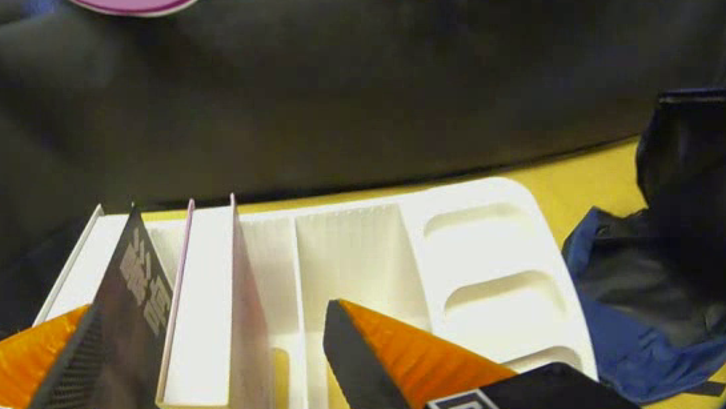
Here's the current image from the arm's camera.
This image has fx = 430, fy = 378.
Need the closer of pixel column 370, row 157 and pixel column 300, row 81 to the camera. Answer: Pixel column 300, row 81
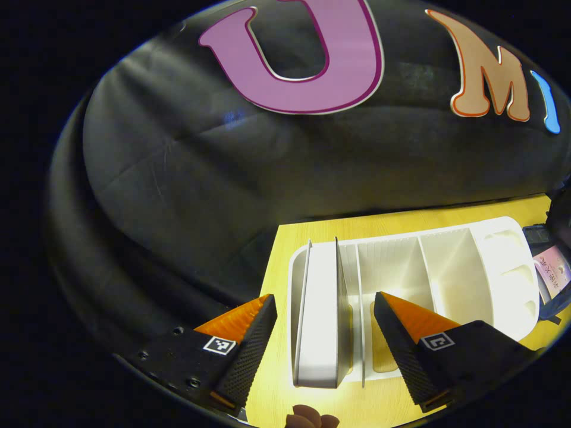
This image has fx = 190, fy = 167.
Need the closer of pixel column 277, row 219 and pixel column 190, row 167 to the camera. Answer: Pixel column 190, row 167
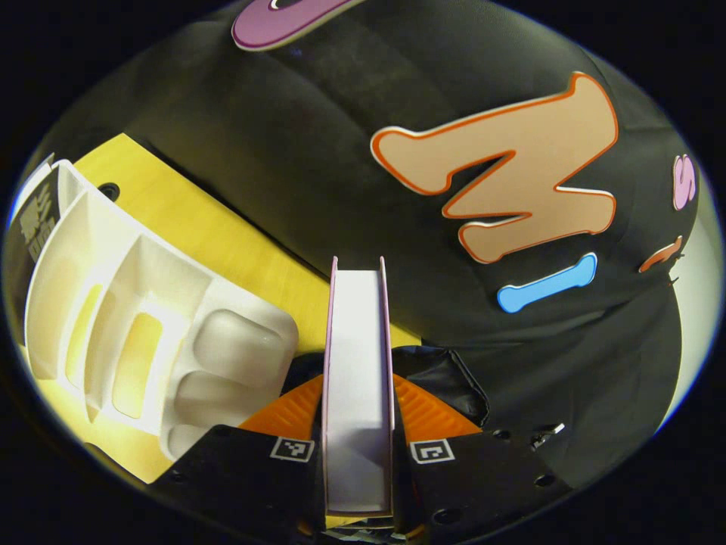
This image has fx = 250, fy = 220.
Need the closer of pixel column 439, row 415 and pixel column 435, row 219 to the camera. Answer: Pixel column 439, row 415
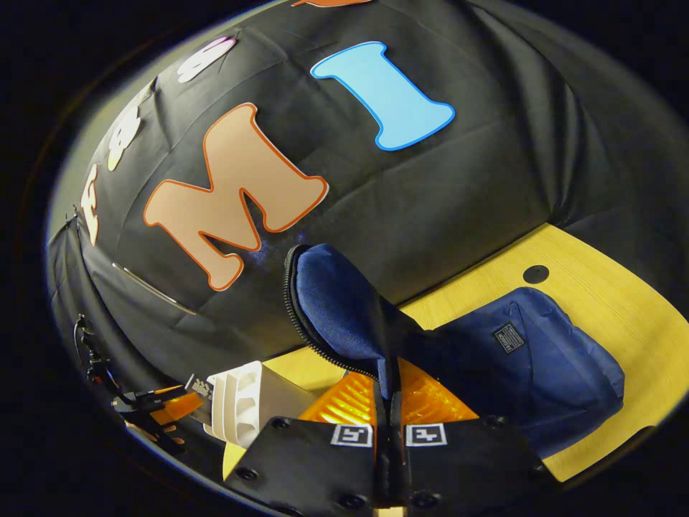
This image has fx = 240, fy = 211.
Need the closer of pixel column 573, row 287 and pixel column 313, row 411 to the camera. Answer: Pixel column 313, row 411
